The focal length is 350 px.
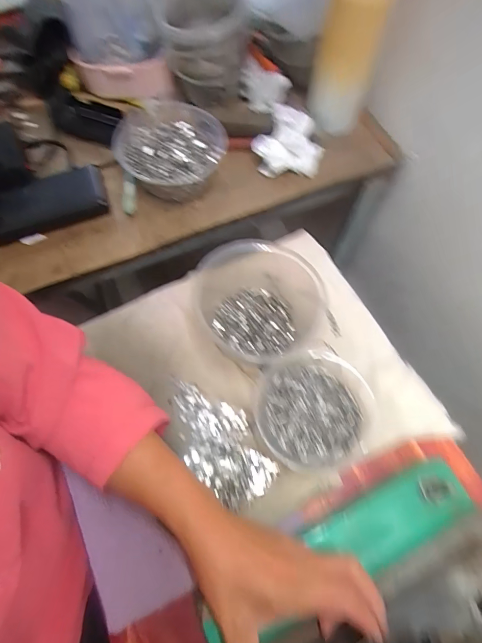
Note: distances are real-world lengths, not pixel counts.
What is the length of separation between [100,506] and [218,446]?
128mm

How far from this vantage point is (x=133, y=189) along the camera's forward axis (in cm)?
49.0

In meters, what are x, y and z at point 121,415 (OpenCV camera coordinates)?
(-0.100, 0.079, 0.293)

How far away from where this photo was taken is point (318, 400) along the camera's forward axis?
372 mm

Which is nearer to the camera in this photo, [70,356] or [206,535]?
[206,535]

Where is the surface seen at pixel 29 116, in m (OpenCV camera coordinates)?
(-0.340, -0.329, 0.560)

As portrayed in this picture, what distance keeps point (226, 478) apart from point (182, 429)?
0.231 feet

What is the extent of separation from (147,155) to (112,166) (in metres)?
0.090

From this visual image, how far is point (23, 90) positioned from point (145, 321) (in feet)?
1.485

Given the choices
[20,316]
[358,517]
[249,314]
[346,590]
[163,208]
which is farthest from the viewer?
[163,208]

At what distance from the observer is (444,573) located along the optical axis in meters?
0.280

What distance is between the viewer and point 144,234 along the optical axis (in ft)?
1.464

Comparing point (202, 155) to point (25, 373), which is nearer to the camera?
point (25, 373)

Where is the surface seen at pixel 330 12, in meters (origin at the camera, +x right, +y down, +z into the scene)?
(0.110, -0.382, 0.432)

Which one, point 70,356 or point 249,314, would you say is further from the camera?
point 249,314

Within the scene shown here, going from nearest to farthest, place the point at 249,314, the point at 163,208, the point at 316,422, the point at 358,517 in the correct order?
the point at 358,517 < the point at 316,422 < the point at 249,314 < the point at 163,208

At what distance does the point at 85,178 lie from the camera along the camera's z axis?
1.573ft

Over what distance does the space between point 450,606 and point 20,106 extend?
814mm

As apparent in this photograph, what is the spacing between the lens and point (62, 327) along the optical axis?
313 millimetres

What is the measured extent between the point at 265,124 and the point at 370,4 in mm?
181

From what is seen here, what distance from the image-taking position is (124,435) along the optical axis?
11.27 inches

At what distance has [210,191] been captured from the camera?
1.557 ft

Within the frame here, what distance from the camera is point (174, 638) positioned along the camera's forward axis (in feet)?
1.050
